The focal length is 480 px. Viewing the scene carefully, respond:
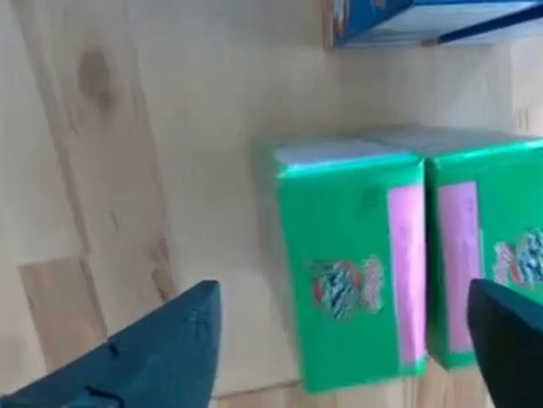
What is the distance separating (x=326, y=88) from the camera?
0.820 ft

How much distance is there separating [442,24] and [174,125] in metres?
0.135

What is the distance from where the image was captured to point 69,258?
11.70 inches

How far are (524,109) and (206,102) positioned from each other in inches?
8.27

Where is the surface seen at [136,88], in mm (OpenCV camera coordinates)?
(-76, -65, 283)

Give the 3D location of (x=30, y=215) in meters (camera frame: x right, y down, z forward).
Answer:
(-0.140, 0.007, 0.290)

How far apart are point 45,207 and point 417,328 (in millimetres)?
232

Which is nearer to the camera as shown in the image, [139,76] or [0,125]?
[139,76]

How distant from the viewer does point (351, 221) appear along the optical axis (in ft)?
0.450

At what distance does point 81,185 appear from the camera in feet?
0.952

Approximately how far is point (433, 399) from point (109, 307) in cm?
23.8

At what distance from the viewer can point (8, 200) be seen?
28.8cm

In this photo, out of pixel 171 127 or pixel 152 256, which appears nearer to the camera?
pixel 171 127

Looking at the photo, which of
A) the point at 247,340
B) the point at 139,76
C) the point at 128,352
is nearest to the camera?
the point at 128,352

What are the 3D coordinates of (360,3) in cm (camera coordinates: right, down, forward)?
(3.3, -7.3, 17.6)

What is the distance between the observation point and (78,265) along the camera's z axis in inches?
11.75

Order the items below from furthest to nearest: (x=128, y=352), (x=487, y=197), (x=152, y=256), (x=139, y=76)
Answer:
(x=152, y=256) > (x=139, y=76) > (x=487, y=197) > (x=128, y=352)

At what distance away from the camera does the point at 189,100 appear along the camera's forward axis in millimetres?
245

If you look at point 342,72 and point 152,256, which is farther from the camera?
point 152,256

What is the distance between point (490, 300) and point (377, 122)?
17.7cm

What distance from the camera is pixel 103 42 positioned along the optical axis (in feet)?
0.909

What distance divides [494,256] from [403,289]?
30mm

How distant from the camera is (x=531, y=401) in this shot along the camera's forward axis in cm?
7.7
